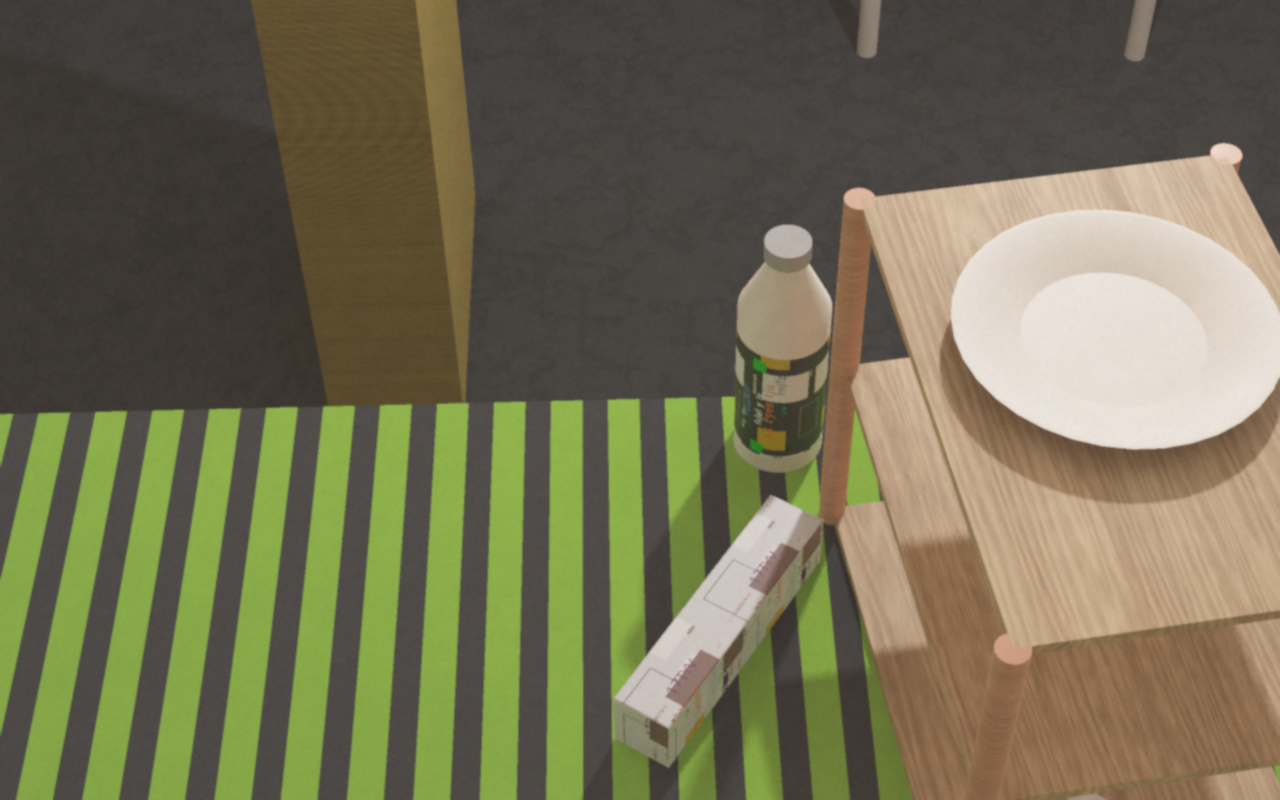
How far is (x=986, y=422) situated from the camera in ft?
3.522

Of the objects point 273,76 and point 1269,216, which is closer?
point 273,76

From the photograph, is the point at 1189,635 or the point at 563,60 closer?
the point at 1189,635

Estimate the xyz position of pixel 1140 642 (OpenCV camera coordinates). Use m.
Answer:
(0.277, 0.134, 1.152)

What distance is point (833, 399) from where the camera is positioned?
1306 millimetres

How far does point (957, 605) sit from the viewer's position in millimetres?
1170

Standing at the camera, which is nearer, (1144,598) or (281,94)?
(1144,598)

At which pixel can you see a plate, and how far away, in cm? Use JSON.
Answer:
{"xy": [1117, 329], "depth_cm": 111.0}

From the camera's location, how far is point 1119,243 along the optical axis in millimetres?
1144

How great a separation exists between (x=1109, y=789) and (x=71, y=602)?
67.9 cm

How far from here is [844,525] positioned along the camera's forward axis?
138.8 cm

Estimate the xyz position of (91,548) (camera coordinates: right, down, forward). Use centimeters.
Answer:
(-36.7, 9.9, 139.3)

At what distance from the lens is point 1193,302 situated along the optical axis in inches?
44.12

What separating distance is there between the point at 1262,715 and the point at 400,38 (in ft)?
4.069

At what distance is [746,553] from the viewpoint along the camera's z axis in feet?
4.348

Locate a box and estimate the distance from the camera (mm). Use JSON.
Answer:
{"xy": [717, 631], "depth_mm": 1286}

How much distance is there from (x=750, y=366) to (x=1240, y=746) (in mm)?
410

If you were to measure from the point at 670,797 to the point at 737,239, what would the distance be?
1.533 meters

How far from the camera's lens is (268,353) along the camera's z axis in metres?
2.598
